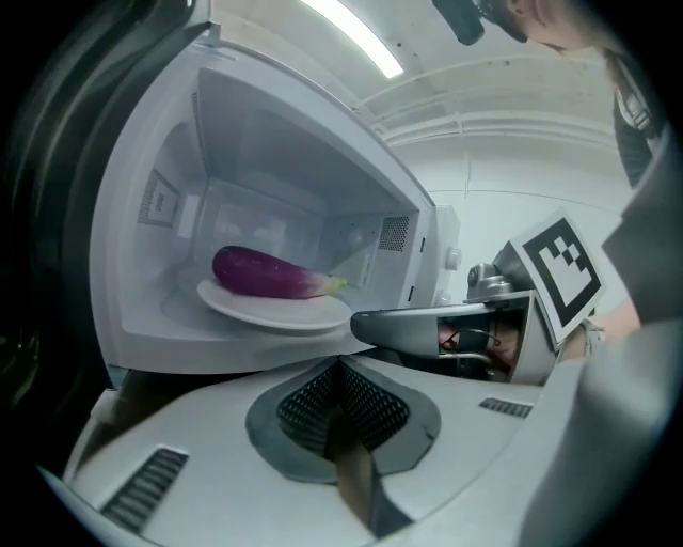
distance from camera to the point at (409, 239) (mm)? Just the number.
224
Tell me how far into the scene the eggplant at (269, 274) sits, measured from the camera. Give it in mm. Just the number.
154
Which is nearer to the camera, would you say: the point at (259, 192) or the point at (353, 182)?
point at (353, 182)
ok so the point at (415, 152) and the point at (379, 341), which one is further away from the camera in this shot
point at (415, 152)
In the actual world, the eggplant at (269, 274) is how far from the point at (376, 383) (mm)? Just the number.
135
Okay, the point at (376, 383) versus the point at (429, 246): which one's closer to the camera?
point at (376, 383)
